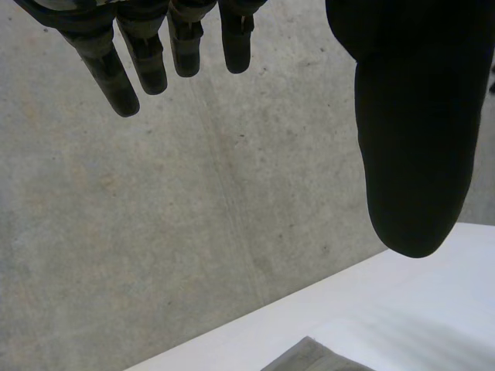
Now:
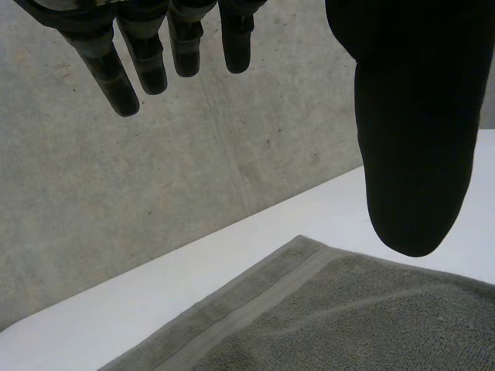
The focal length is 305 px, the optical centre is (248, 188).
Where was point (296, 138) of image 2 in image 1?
[307, 232]
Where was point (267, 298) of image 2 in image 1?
out of view
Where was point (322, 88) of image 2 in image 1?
[330, 187]
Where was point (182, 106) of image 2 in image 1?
[205, 206]
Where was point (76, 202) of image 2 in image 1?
[104, 292]
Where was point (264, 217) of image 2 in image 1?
[276, 310]
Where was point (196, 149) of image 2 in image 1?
[214, 244]
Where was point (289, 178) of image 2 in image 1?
[300, 269]
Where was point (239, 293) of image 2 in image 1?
out of view
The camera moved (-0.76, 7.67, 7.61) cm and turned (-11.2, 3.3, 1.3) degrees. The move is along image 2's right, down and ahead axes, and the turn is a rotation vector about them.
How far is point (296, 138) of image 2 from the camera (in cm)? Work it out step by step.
In image 1: (307, 232)
Lens distortion: small
Corrected for the turn = (307, 232) rotated by (11.2, -3.3, -1.3) degrees = (289, 171)
Parallax in y = 171 - 138 = 33 px
Pixels from centre = 171 - 188 = -17 px
Depth = (focal length · move down - pixels from centre · move ahead) / parallax = (305 · 7.67 - (-17) · 7.61) / 33 = (2339.35 - (-129.37)) / 33 = 2468.72 / 33 = 74.8 cm
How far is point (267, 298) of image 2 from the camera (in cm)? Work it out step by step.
In image 1: out of view, so can't triangulate
Depth ≈ 40.3 cm
